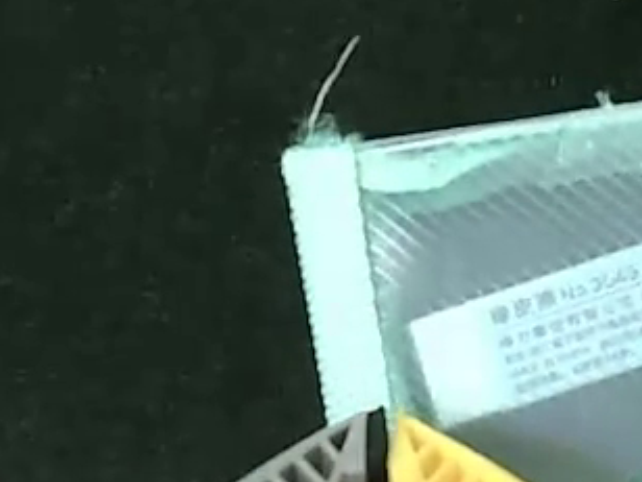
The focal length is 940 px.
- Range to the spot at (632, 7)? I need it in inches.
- Roughly 6.1 inches
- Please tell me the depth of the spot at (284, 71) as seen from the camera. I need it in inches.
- Roughly 6.6 inches
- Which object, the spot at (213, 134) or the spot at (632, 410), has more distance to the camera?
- The spot at (213, 134)
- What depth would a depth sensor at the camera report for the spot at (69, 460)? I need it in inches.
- Roughly 6.5 inches
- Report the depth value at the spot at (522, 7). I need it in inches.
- Roughly 6.3 inches
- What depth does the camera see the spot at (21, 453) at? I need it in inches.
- Roughly 6.6 inches
